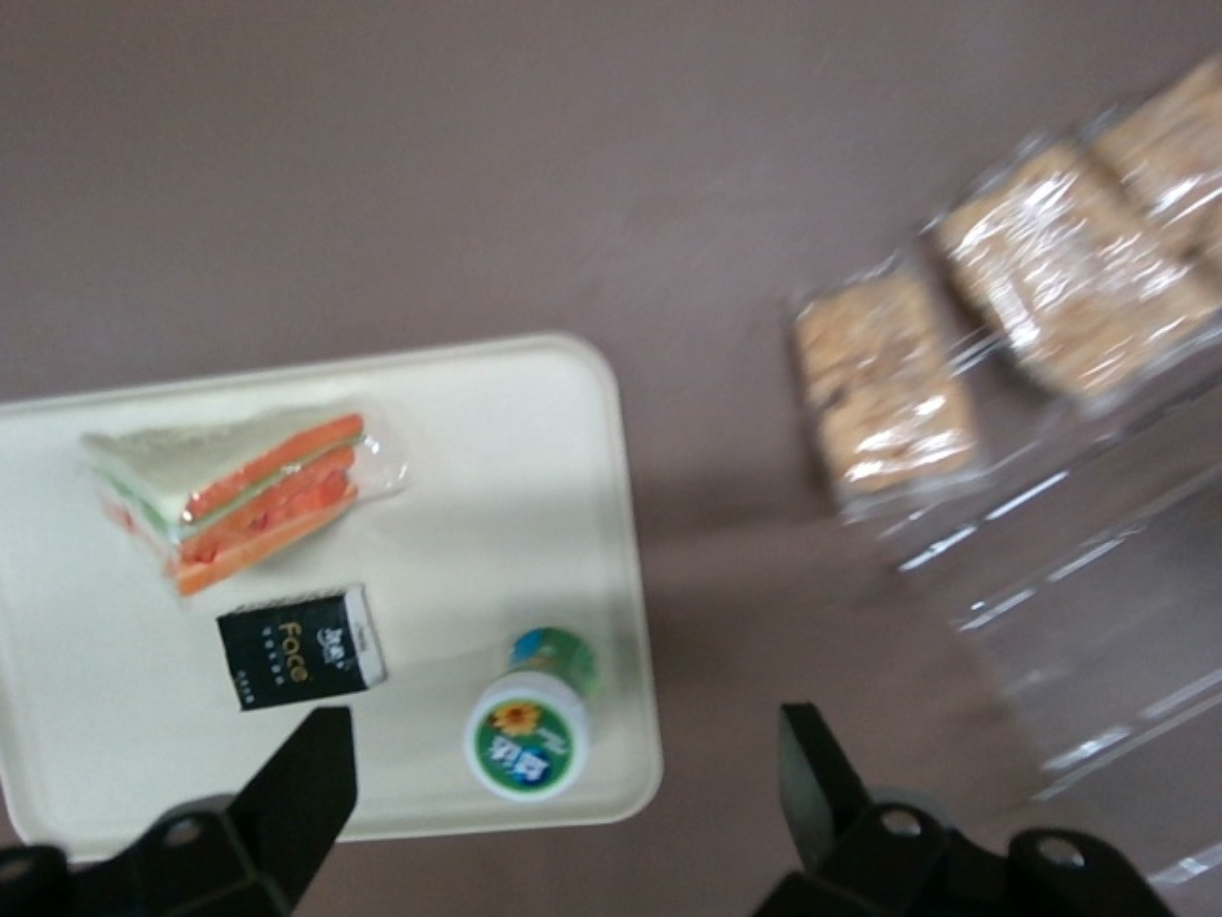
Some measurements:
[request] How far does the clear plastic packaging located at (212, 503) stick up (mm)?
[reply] 107
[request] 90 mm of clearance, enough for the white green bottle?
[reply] yep
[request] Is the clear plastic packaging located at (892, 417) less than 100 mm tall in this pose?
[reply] yep
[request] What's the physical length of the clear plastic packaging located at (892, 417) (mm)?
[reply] 109
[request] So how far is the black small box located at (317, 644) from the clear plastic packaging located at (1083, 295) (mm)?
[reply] 405
